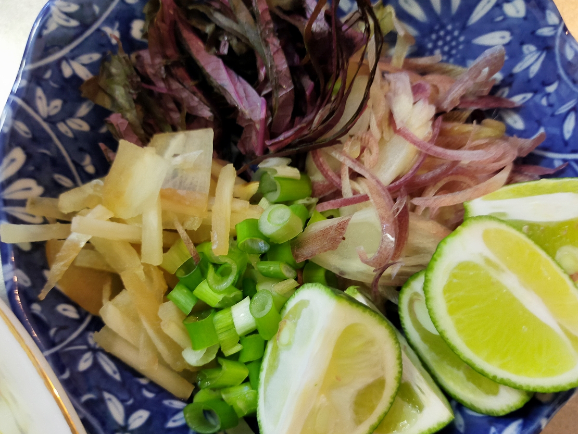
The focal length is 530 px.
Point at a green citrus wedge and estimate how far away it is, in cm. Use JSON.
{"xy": [325, 377], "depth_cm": 11.6}
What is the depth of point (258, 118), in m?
0.138
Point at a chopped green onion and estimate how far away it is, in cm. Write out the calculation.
Location: (210, 422)
Edges: (183, 414), (238, 417)
Size in the image = √((238 - 183)² + (417 - 414)²) = 55 px
Physical size ≈ 1.3 cm
Distance from the camera = focal length · physical size / size in the image = 530 · 1.3 / 55 = 12.5 cm
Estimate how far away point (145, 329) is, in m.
0.128
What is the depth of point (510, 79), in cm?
14.2
